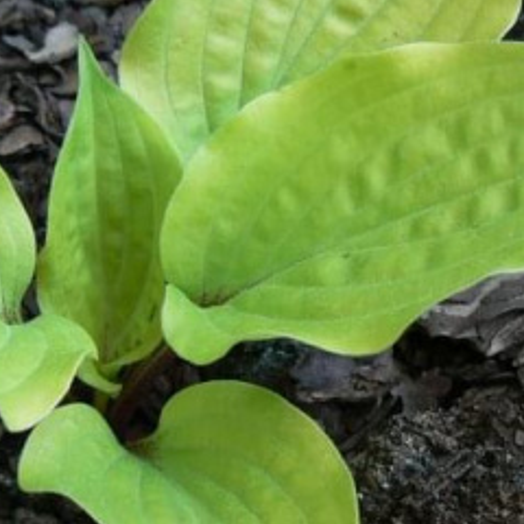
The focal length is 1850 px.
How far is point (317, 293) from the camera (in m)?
0.406
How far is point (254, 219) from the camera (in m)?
0.421
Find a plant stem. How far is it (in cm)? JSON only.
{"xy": [138, 387], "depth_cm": 45.9}
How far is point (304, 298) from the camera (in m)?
0.407
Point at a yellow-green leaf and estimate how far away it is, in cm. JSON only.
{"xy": [398, 188], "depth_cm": 40.4}
